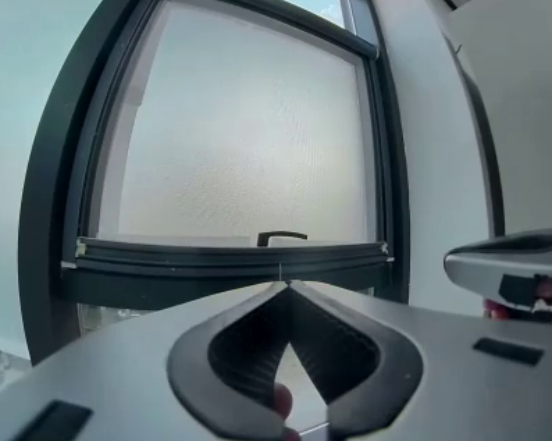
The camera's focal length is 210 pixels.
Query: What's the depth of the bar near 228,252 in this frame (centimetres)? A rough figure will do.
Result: 45 cm
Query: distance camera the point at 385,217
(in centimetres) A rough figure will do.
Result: 63 cm
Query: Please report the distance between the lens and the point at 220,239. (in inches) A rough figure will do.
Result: 20 in
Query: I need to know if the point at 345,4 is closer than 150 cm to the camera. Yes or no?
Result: yes
